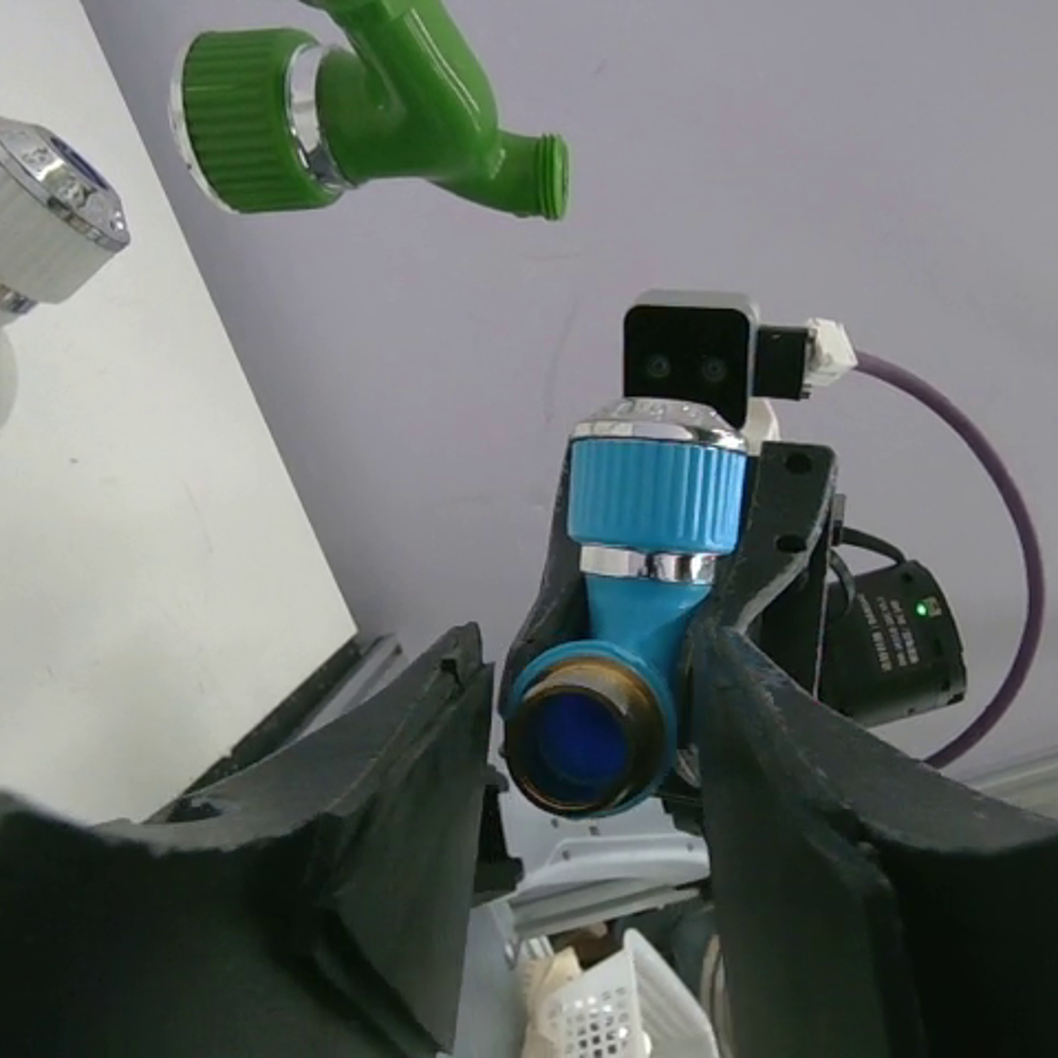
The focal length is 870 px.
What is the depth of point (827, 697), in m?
0.30
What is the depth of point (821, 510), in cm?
23.6
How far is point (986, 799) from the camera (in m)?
0.07
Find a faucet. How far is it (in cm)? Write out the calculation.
Pixel: (285, 120)
Opposite edges: (172, 103), (496, 110)
Apparent span = sqrt((496 - 172)^2 + (110 - 103)^2) = 324 px
Real span: about 6.7 cm
Distance = focal length * real span / apparent span = 870 * 6.7 / 324 = 18.0 cm
